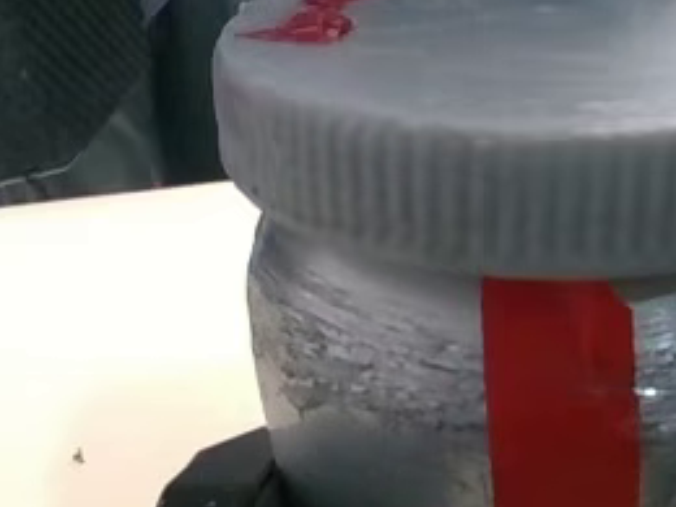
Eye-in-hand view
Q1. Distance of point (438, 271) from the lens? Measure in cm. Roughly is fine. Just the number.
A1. 6

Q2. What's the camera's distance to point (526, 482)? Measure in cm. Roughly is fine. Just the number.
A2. 6

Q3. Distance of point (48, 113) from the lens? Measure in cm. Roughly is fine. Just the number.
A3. 9

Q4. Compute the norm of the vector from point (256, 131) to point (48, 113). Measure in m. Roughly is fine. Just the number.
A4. 0.03

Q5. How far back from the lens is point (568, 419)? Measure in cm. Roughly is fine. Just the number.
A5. 6

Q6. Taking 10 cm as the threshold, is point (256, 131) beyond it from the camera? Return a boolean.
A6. false

